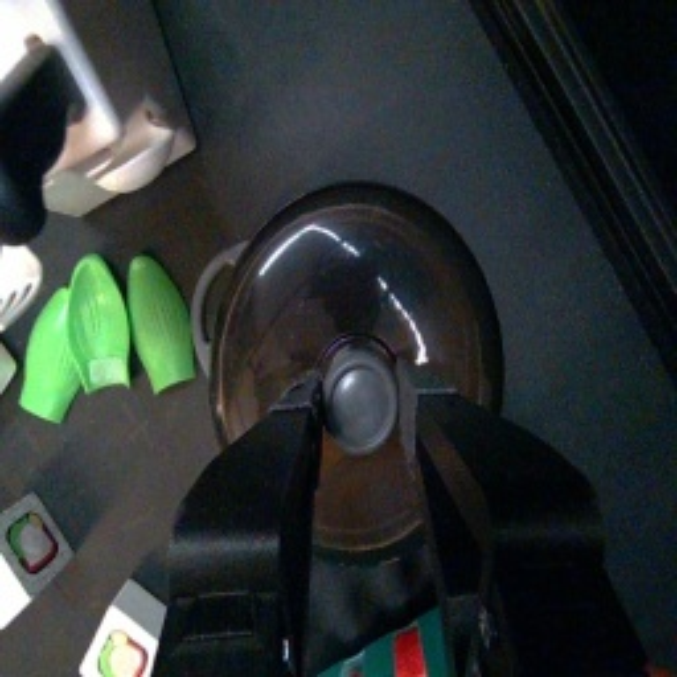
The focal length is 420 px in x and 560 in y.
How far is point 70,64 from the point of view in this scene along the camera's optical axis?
0.386 ft

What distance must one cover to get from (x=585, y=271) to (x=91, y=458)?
0.300 meters

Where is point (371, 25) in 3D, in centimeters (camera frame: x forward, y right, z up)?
(23.2, 1.9, 13.3)

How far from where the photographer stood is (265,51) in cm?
23.3

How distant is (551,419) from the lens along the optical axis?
0.244 metres

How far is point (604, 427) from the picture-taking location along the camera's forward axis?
0.244 metres

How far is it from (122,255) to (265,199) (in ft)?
0.285

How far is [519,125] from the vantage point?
235 mm

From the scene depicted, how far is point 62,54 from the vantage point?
0.117m

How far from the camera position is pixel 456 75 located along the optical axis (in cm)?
23.3

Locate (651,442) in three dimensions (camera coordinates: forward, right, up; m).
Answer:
(0.244, 0.186, -0.046)

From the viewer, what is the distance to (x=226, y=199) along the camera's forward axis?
0.238m

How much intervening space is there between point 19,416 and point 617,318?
351 millimetres

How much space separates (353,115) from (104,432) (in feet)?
0.653

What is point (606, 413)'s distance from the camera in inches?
9.58

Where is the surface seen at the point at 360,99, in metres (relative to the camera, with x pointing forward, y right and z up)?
(0.234, 0.013, 0.102)

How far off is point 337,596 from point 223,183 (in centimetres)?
19.5

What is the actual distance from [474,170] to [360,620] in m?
0.210
